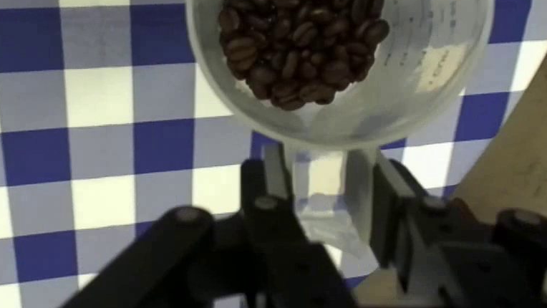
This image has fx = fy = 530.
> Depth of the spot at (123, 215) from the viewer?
15.2 in
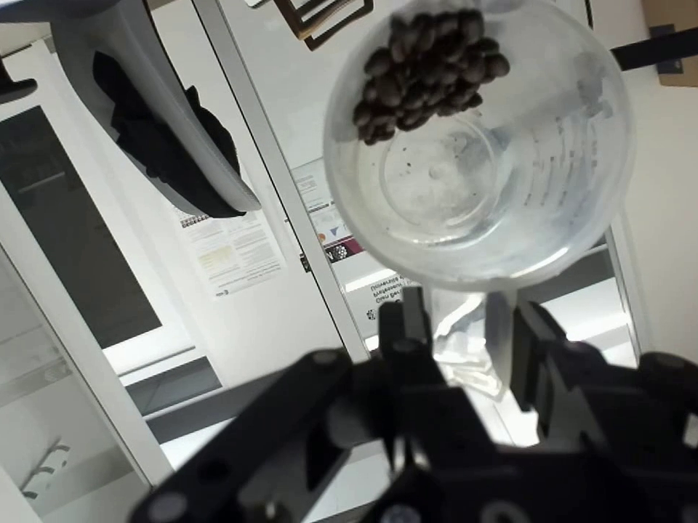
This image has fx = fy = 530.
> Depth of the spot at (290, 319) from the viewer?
114.0 in
